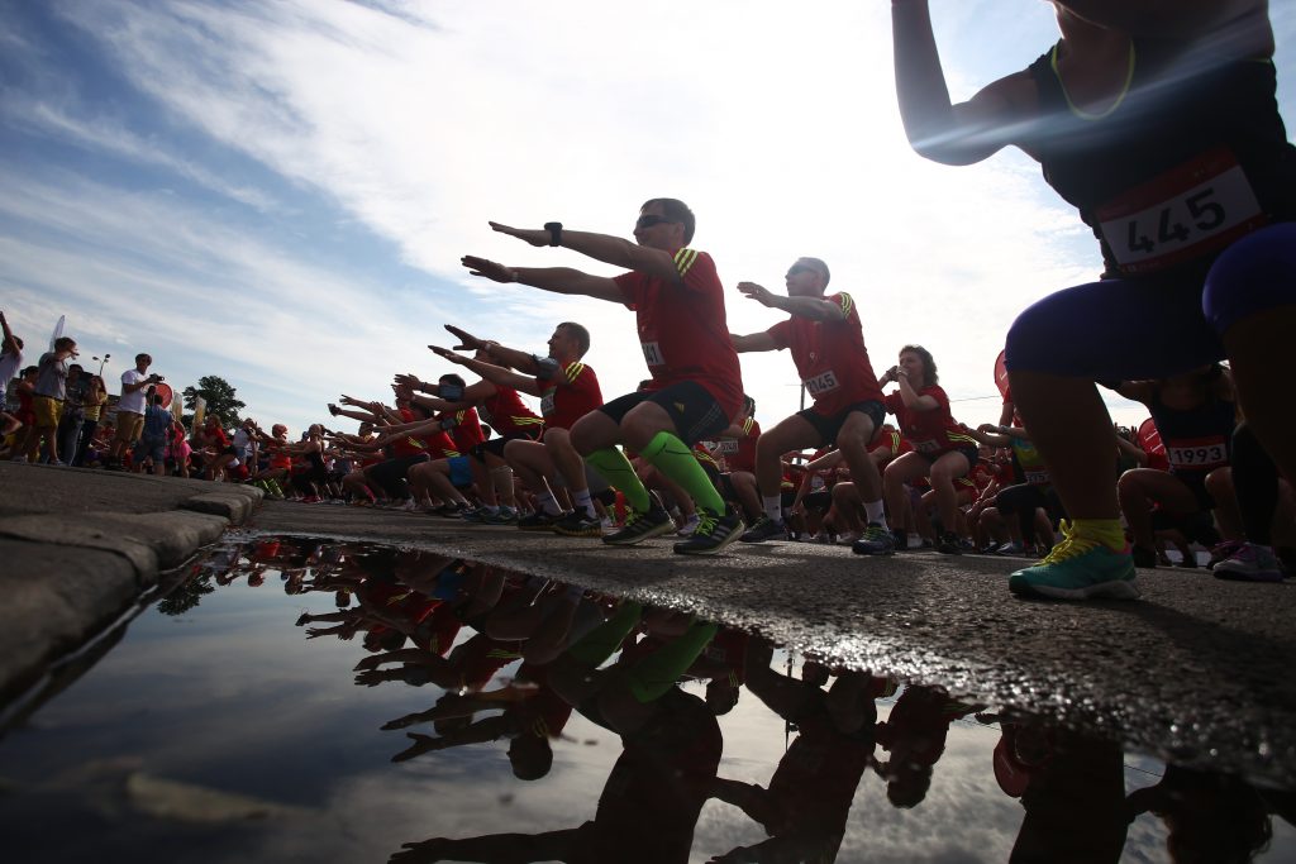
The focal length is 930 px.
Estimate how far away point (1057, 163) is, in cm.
156.3
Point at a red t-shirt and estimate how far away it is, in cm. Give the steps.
Pixel: (686, 328)
Opposite edges: (662, 278), (727, 416)
Apparent size = sqrt((727 - 662)^2 + (416 - 278)^2) = 153 px
True size ≈ 48.1 cm
Distance = focal length * true size / apparent size = 930 * 48.1 / 153 = 292.4 cm
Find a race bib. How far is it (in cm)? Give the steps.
Pixel: (1181, 214)
Opposite edges: (1108, 244), (1249, 185)
Apparent size = sqrt((1249 - 1108)^2 + (244 - 185)^2) = 153 px
True size ≈ 23.7 cm
Distance = focal length * true size / apparent size = 930 * 23.7 / 153 = 144.1 cm
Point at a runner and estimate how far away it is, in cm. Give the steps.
Pixel: (667, 354)
Opposite edges: (639, 211), (699, 553)
Apparent size = sqrt((699 - 639)^2 + (553 - 211)^2) = 347 px
True size ≈ 109.6 cm
Distance = focal length * true size / apparent size = 930 * 109.6 / 347 = 293.7 cm
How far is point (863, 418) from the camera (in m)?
3.359
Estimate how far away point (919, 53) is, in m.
1.552
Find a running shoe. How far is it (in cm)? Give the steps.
Pixel: (1078, 572)
Opposite edges: (1009, 577), (1133, 569)
Apparent size = sqrt((1133 - 1009)^2 + (577 - 569)^2) = 124 px
True size ≈ 21.6 cm
Distance = focal length * true size / apparent size = 930 * 21.6 / 124 = 162.0 cm
